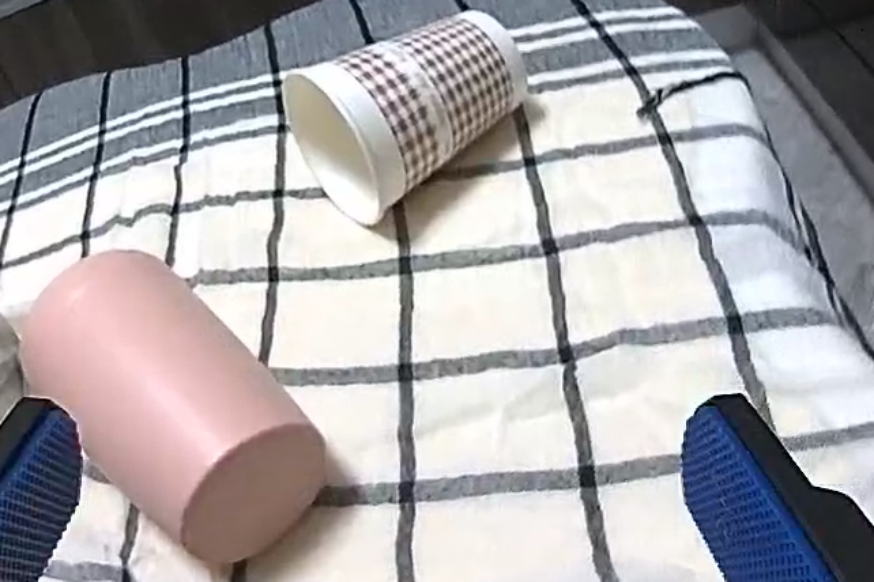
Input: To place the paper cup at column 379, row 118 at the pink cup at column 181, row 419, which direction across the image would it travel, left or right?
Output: Left
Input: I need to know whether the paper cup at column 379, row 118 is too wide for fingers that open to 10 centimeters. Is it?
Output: No
